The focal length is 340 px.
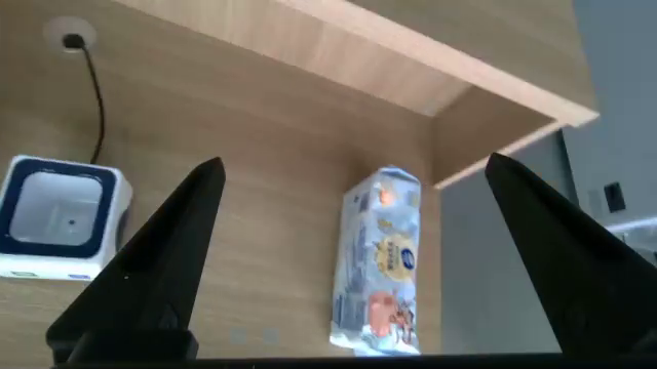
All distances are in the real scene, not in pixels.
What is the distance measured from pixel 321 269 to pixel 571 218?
39.1 centimetres

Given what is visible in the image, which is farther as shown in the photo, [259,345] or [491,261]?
[491,261]

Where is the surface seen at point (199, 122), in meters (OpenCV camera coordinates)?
(-0.166, -0.078, 0.435)

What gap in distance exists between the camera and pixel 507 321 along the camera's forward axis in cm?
141.6

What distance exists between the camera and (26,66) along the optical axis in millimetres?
377

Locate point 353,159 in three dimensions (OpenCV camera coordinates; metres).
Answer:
(0.040, -0.036, 0.518)

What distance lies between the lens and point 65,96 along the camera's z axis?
15.11 inches

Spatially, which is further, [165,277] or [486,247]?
[486,247]

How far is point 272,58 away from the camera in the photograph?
1.644 feet

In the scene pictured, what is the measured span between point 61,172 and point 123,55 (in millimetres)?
175

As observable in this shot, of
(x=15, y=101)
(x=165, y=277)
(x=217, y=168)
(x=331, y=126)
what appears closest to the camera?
(x=165, y=277)

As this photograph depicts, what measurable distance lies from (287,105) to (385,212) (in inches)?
8.48

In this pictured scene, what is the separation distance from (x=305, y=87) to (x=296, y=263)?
0.856 ft

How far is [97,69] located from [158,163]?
13.8 centimetres

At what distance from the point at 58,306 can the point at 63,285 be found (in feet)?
0.068

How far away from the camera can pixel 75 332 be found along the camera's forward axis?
61 millimetres

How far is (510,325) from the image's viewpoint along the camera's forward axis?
1.413 metres

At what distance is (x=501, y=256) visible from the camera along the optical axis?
1496 millimetres

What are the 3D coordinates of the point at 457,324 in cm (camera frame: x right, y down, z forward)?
(51.7, 56.7, 133.0)

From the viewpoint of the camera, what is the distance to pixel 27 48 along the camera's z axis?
38.2cm

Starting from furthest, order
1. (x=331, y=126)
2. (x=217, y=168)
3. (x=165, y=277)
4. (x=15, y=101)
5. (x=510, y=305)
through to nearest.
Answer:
(x=510, y=305)
(x=331, y=126)
(x=15, y=101)
(x=217, y=168)
(x=165, y=277)

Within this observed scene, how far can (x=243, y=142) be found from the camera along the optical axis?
0.453 m

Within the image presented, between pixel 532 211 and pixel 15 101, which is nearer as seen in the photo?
pixel 532 211
